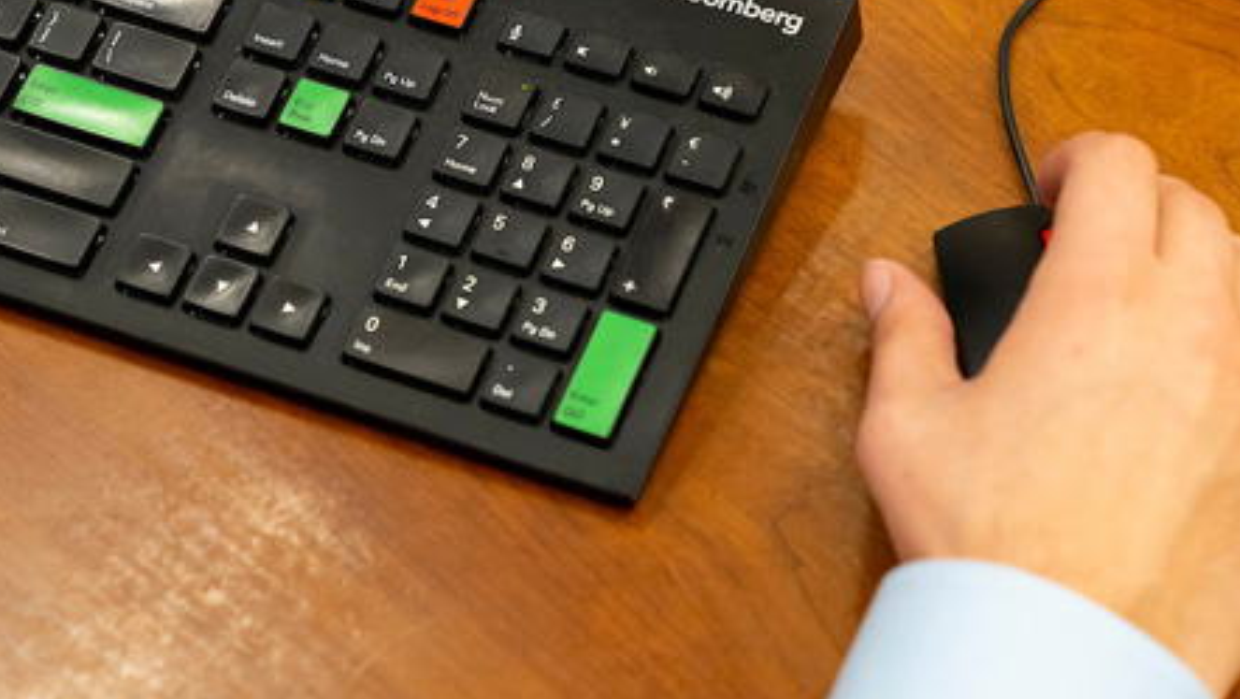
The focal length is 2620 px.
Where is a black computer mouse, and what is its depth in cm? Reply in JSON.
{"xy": [988, 273], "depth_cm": 69.0}
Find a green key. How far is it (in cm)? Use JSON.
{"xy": [88, 108], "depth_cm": 72.8}
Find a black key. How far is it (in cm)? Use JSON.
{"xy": [40, 161], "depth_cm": 72.1}
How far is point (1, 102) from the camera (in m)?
0.731
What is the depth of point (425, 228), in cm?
69.7
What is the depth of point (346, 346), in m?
0.688
